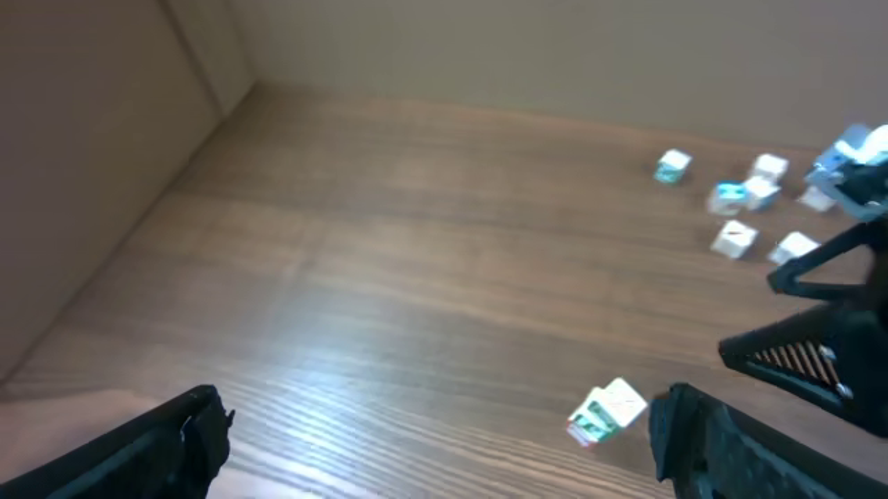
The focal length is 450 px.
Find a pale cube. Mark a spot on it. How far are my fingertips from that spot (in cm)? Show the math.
Where the fingertips would meet: at (440, 409), depth: about 9.5 cm
Pale cube: at (673, 164), depth: about 60.7 cm
Ahead = object depth - fingertip depth = 60.7 - 9.5 = 51.2 cm
Right of the fingertips: about 31.1 cm
Down from the fingertips: about -15.1 cm
Straight-line distance = sqrt(ahead^2 + right^2 + down^2) = sqrt(51.2^2 + 31.1^2 + (-15.1)^2) = 61.8 cm
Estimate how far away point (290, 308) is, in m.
0.528
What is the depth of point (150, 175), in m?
0.630
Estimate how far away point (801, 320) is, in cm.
22.1
